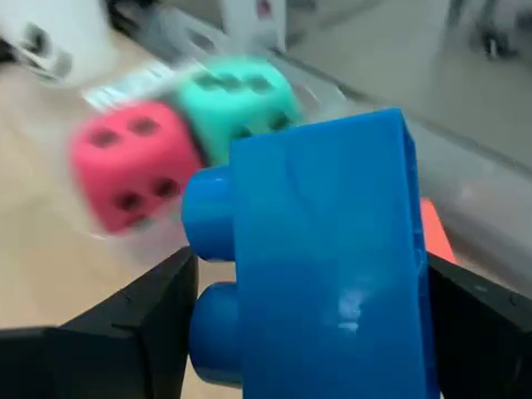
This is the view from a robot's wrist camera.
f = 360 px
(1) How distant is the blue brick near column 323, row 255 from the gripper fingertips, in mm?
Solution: The blue brick near column 323, row 255 sits 29 mm from the gripper's fingertips.
